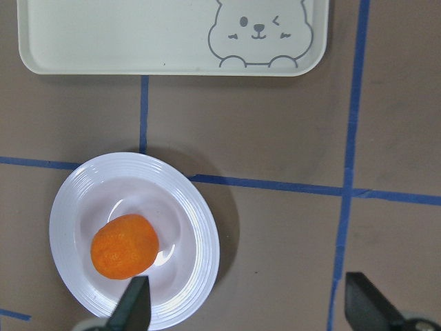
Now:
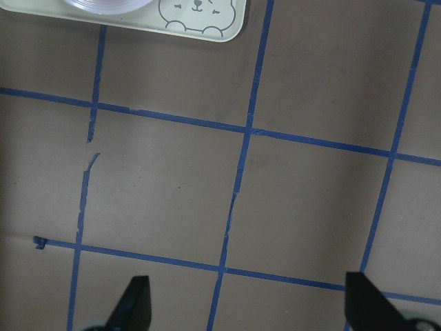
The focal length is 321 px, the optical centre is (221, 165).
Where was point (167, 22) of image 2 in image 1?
[220, 59]
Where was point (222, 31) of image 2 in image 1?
[296, 60]
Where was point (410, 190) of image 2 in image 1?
out of view
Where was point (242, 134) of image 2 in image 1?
[339, 198]
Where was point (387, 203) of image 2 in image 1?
out of view
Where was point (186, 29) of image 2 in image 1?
[246, 64]
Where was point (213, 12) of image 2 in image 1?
[282, 36]
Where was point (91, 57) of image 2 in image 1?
[134, 117]
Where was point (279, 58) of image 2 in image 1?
[386, 85]
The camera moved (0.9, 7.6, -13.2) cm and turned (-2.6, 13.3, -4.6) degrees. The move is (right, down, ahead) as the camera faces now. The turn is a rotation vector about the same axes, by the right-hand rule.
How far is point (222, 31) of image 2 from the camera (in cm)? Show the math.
Same point in image 1: (296, 60)
Lens distortion: small
With the camera's turn undone = (296, 60) rotated by (2.6, -13.3, 4.6) degrees = (229, 50)
Disparity in y = 50 − 31 = 19 px
Pixels from centre = 50 − 165 = -115 px
Depth = (focal length × move down − pixels from centre × move ahead) ÷ disparity = (321 × 7.6 − (-115) × (-13.2)) ÷ 19 = (2439.6 − 1518) ÷ 19 = 921.6 ÷ 19 = 48.5 cm
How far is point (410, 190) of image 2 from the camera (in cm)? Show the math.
Same point in image 1: out of view, so can't triangulate
Estimated depth ≈ 52.4 cm
